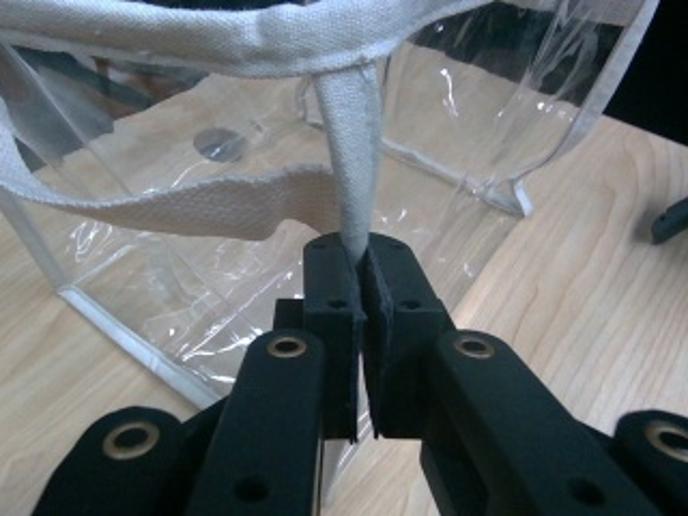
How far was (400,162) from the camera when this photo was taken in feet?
1.238

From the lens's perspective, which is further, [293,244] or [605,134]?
[605,134]

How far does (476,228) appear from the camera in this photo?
337mm

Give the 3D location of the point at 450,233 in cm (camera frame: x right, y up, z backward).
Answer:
(7.4, 1.7, -33.3)

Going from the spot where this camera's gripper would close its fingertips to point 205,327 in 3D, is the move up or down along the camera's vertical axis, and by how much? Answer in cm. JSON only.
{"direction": "down", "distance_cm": 3.5}

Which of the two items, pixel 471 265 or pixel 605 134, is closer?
pixel 471 265

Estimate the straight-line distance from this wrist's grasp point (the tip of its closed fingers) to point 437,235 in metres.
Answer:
0.227

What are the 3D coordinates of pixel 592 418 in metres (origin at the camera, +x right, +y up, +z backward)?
(0.131, -0.085, -0.256)

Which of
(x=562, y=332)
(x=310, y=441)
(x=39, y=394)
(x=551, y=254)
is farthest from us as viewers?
(x=551, y=254)

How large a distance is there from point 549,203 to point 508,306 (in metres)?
0.107

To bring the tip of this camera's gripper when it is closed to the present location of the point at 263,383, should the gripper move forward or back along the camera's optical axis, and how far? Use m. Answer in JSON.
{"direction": "back", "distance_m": 0.049}

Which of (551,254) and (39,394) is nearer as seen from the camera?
(39,394)

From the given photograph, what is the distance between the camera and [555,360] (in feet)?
0.908

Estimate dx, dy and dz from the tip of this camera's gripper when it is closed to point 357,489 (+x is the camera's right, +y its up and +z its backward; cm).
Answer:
(0.5, -10.4, -11.0)

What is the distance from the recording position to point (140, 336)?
0.262 metres

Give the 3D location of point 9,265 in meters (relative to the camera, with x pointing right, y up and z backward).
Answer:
(-0.217, -0.005, -0.285)

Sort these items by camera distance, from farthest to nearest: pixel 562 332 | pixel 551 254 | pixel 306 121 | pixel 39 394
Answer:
pixel 306 121
pixel 551 254
pixel 562 332
pixel 39 394

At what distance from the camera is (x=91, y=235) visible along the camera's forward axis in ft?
0.998

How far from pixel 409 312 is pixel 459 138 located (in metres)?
0.350

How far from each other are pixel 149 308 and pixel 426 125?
274mm

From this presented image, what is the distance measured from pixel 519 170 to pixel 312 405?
0.363m

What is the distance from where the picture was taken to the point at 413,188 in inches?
14.14

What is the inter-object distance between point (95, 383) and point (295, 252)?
0.468 feet

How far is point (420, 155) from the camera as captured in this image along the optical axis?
384 millimetres

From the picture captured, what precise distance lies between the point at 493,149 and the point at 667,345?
189mm

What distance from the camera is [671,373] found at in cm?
27.8

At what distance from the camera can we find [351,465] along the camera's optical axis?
9.04 inches
